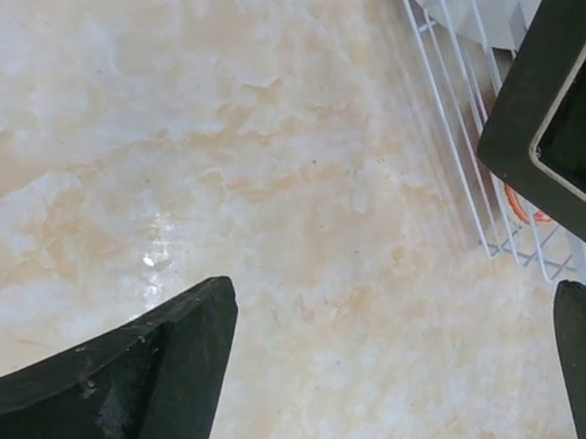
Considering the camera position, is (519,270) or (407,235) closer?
(407,235)

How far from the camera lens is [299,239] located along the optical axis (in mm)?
372

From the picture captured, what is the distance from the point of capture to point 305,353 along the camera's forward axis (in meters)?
0.380

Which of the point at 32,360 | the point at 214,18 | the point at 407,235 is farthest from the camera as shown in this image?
the point at 407,235

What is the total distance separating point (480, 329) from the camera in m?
0.489

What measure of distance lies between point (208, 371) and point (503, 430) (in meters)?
0.468

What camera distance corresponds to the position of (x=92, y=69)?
11.71 inches

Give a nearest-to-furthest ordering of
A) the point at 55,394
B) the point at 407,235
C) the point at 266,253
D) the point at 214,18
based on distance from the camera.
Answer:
the point at 55,394 < the point at 214,18 < the point at 266,253 < the point at 407,235

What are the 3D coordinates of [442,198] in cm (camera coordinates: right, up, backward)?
(12.0, 1.7, -45.0)

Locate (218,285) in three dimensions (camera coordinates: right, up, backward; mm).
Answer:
(-17, -16, -143)

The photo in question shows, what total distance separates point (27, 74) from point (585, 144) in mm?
267

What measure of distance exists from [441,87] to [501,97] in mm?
136

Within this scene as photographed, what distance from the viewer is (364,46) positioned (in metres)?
0.394

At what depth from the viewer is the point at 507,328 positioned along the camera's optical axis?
513 mm

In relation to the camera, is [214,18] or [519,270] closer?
[214,18]

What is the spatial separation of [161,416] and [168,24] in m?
0.252

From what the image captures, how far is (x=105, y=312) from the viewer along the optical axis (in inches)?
12.11

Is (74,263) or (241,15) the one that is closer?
(74,263)

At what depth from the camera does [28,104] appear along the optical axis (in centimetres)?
28.3

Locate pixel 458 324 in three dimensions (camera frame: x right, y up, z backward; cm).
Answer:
(13.9, -8.8, -47.0)

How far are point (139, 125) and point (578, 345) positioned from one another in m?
0.249

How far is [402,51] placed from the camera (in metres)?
0.415

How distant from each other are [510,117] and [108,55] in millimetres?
211
